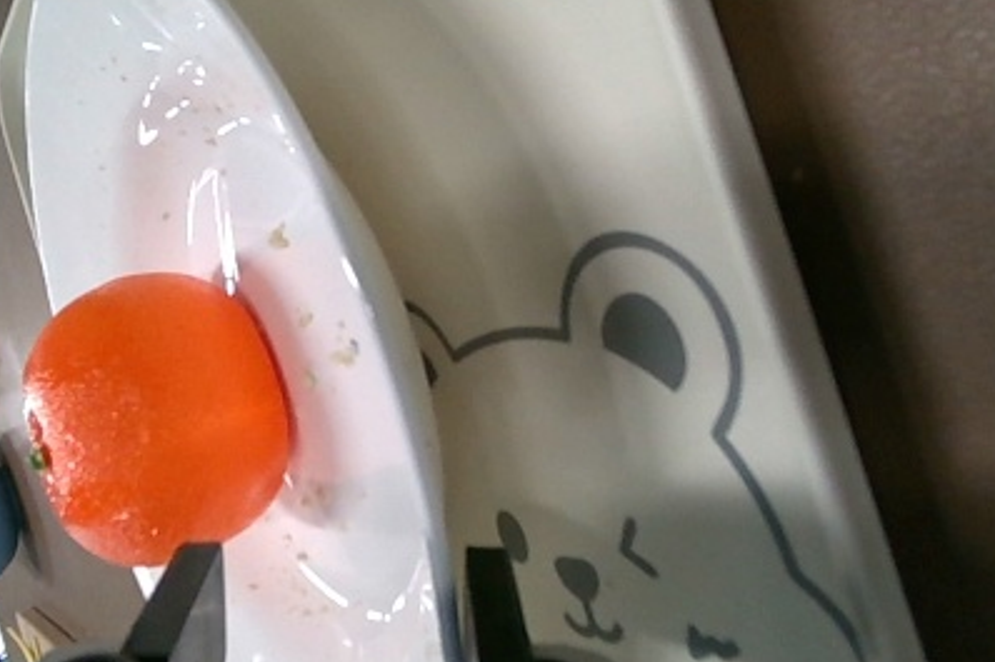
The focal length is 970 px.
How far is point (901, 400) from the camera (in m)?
0.120
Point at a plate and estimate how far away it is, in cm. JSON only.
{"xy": [178, 161], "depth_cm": 25.0}
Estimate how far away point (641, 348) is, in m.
0.152
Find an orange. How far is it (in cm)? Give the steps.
Position in the image: (156, 398)
Edges: (35, 459), (275, 373)
Size in pixels = √((275 - 35)² + (459 - 373)²) = 255 px
Real size ≈ 6.0 cm
Distance from the camera = focal length × real size / size in pixels = 970 × 6.0 / 255 = 22.8 cm
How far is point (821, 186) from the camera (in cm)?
12.2
